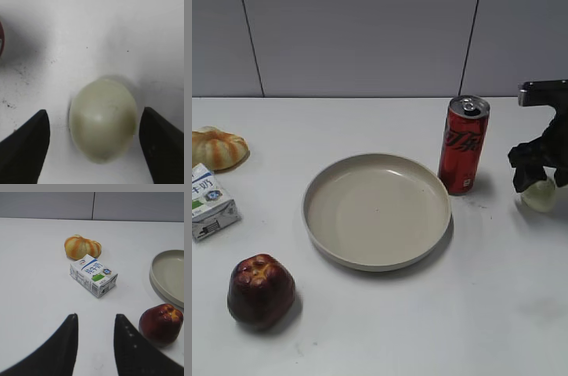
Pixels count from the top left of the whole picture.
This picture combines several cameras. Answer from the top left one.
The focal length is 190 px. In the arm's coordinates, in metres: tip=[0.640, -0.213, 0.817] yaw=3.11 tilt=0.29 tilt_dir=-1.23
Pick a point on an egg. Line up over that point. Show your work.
Egg: pixel (102, 119)
Going straight down, the gripper lands at: (95, 124)
Gap right in the image ≈ 0.005 m
Gap up in the image ≈ 0.005 m
Image right, in the arm's axes = (cos(yaw), sin(yaw)) = (cos(3.11), sin(3.11)) = (-1.000, 0.032)
Image up, in the arm's axes = (-sin(yaw), cos(yaw)) = (-0.032, -1.000)
Move = gap right × image right + gap up × image up = 0.005 × (-1.000, 0.032) + 0.005 × (-0.032, -1.000) = (-0.005, -0.005) m
Target = tip + move = (0.640, -0.213) + (-0.005, -0.005) = (0.635, -0.218) m
Length of the move = √((-0.005)² + (-0.005)²) = 0.007 m
Lined up before moving (within 0.02 m)? 0.007 < 0.02, so yes
